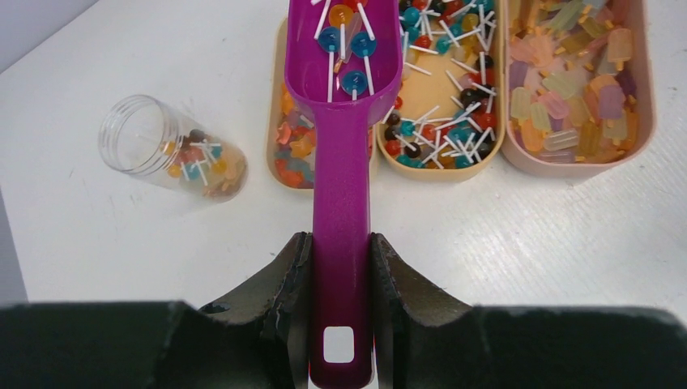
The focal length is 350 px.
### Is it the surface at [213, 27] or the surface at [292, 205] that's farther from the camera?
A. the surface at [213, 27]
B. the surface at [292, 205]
A.

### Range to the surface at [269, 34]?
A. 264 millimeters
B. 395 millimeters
B.

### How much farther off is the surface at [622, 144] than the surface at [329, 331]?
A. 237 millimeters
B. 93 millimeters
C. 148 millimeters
C.

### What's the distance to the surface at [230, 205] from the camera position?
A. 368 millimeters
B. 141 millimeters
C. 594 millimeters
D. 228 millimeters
A.

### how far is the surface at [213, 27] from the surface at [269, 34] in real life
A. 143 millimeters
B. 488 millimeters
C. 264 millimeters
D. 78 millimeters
D.

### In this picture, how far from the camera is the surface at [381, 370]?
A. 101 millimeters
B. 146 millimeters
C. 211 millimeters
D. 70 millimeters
A.

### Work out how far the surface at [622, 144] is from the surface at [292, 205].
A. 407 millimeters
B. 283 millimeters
B.

